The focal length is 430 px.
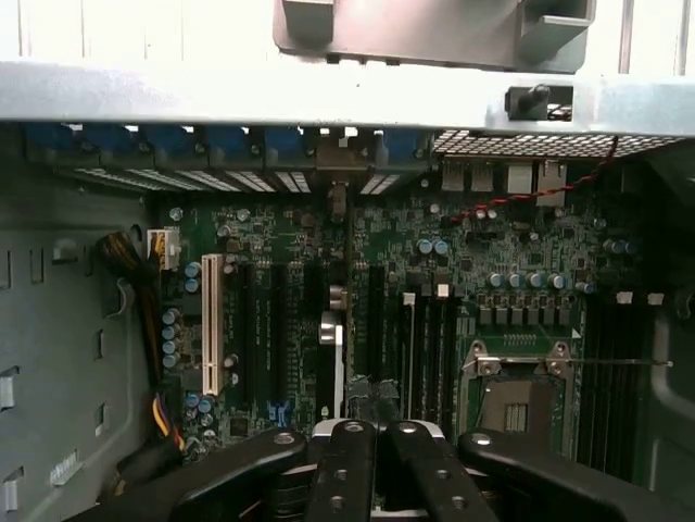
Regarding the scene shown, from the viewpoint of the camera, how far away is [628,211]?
0.910 ft

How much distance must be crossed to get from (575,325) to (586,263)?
0.136ft

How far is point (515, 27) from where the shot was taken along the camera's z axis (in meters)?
0.282

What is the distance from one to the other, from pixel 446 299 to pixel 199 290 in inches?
6.07

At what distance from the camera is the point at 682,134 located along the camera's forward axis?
0.402 ft

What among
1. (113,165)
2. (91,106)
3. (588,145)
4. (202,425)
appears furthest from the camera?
(202,425)

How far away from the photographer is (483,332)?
27.8 cm

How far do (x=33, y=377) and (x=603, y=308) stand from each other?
0.314 m

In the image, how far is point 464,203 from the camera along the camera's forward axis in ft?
0.885

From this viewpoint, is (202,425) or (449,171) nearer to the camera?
(449,171)

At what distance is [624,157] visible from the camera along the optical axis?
234 mm

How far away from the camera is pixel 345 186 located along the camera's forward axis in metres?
0.202

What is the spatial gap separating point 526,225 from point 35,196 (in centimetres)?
26.0

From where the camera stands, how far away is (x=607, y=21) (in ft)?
0.938

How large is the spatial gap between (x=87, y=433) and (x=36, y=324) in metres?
0.068

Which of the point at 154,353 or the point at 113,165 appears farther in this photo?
the point at 154,353

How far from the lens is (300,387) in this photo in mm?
277

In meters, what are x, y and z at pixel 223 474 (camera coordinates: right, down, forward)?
(-0.025, 0.042, 0.085)

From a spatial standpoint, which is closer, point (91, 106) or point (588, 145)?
point (91, 106)

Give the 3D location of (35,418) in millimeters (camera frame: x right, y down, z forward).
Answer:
(-122, 60, 166)

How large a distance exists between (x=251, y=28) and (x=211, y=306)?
182mm

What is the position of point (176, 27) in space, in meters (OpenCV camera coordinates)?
(-0.111, -0.156, 0.276)

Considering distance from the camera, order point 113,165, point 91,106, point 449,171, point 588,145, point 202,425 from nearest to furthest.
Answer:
1. point 91,106
2. point 113,165
3. point 588,145
4. point 449,171
5. point 202,425
